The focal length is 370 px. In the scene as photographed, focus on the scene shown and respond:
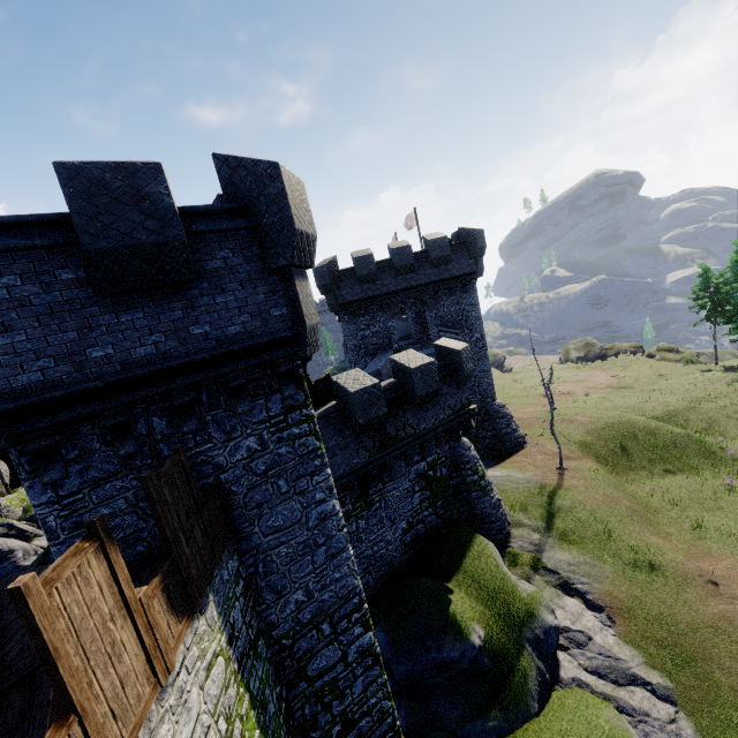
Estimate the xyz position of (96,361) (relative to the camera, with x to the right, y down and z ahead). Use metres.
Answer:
(-4.21, -0.12, 5.70)

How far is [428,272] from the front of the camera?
82.3 ft

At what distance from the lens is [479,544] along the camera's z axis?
1623cm

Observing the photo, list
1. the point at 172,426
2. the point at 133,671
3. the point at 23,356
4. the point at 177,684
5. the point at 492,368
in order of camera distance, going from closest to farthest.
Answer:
the point at 133,671 → the point at 177,684 → the point at 23,356 → the point at 172,426 → the point at 492,368

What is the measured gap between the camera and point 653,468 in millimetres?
23094

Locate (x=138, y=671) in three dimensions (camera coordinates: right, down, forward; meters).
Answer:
(-2.54, 3.34, 4.07)

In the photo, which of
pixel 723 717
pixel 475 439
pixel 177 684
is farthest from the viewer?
pixel 475 439

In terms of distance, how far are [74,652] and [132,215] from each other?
5377 millimetres

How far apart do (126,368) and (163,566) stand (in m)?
3.05

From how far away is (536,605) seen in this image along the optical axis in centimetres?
1362

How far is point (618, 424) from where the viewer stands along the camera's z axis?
2666 centimetres

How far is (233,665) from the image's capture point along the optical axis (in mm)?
6117

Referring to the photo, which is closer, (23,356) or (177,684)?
(177,684)

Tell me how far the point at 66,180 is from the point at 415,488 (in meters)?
15.6

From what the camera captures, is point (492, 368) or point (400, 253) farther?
point (492, 368)

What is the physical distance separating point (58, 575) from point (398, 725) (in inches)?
420

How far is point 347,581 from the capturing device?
887cm

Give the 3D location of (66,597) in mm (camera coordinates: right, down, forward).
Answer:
(-2809, 2124, 3424)

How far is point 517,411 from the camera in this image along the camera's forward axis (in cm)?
3684

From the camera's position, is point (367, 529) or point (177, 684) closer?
point (177, 684)

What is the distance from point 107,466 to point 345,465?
29.5ft

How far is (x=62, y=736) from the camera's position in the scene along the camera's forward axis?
3068 millimetres

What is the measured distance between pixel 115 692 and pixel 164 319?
4.86 meters
